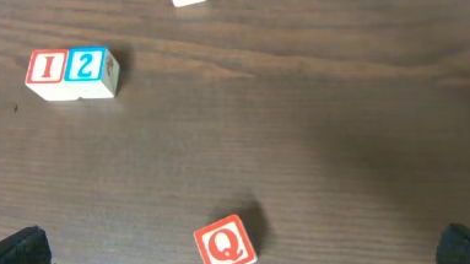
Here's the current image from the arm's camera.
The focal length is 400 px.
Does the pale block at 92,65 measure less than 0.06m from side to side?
Yes.
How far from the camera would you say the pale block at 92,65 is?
~29.8cm.
